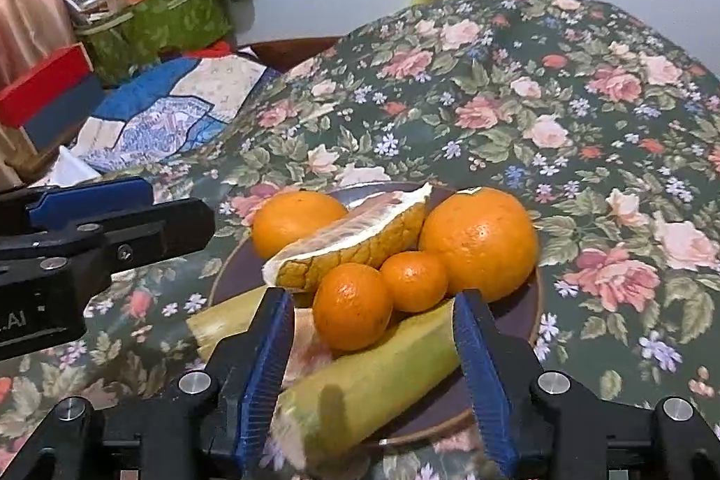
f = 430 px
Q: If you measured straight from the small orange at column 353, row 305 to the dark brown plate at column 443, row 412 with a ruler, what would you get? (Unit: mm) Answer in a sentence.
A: The actual distance between the small orange at column 353, row 305 and the dark brown plate at column 443, row 412 is close to 67 millimetres.
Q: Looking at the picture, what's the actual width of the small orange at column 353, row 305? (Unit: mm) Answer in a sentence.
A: A grasp on the small orange at column 353, row 305 requires a jaw opening of about 33 millimetres.
